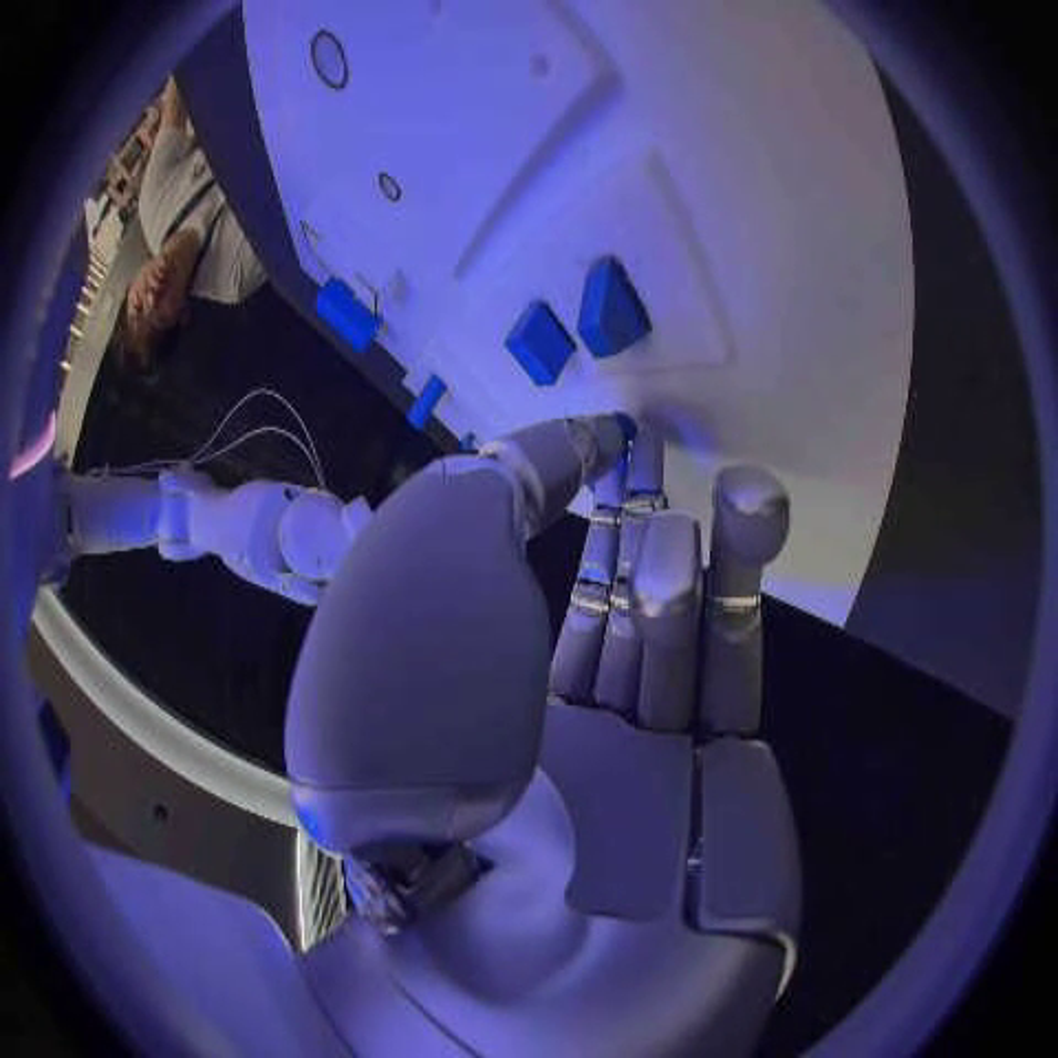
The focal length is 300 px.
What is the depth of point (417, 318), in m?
0.175
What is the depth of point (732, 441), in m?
0.095
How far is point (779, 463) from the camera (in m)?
0.085
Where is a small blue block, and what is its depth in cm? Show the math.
Location: (616, 318)
Edges: (587, 276), (626, 347)
Size in pixels = sqrt((626 - 587)**2 + (347 - 276)**2) = 81 px
True size ~ 2.0 cm
Depth = focal length * true size / size in pixels = 300 * 2.0 / 81 = 7.4 cm
